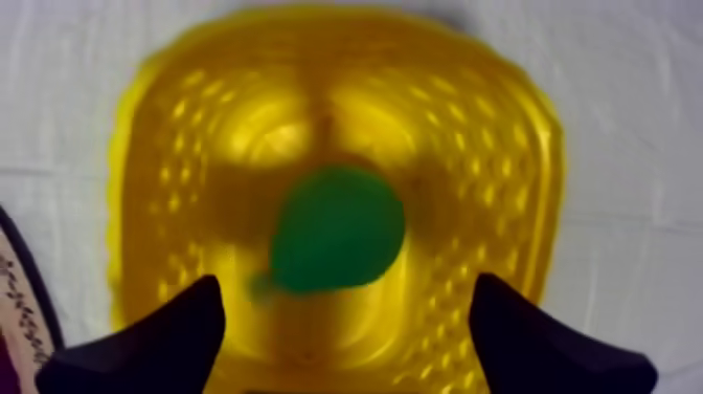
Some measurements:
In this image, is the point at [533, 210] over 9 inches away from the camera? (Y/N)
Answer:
N
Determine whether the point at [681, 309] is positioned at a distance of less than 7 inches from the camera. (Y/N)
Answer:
N
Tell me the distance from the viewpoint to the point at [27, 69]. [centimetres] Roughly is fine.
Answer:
~19 centimetres
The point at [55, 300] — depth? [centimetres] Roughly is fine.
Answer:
~22 centimetres
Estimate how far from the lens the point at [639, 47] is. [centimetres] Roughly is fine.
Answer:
~27 centimetres
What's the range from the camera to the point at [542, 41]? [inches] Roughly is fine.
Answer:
~10 inches
